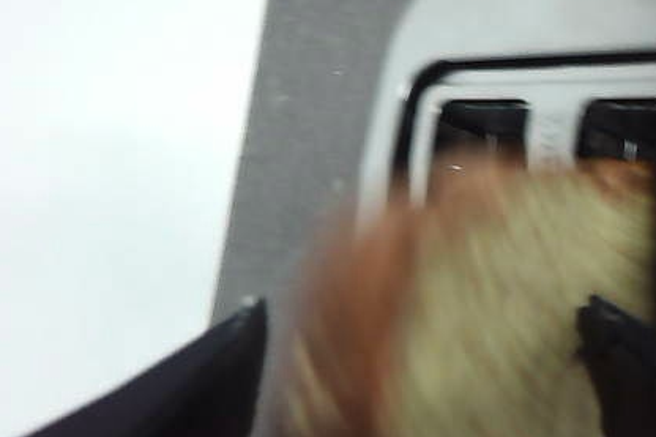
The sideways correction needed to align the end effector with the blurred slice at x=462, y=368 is 0.8 centimeters right.
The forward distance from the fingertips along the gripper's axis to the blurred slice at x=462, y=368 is 1.8 centimeters.
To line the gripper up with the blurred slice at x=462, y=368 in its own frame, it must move 2.3 centimeters down.
